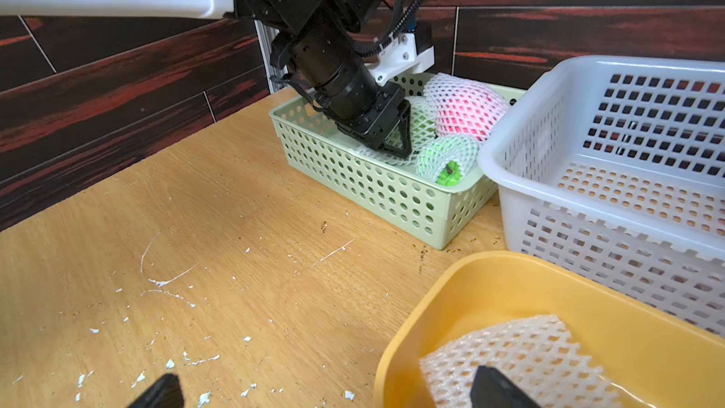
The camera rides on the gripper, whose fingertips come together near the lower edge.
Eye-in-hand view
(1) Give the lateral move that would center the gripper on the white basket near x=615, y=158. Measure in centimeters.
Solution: right 34.1
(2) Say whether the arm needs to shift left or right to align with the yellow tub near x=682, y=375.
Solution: right
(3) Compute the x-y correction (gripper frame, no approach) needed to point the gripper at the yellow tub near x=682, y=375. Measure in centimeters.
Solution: right 22.5 / down 8.3
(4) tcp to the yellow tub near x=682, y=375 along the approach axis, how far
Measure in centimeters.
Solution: 6.7
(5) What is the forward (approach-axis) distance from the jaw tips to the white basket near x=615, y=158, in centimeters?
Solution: 28.7
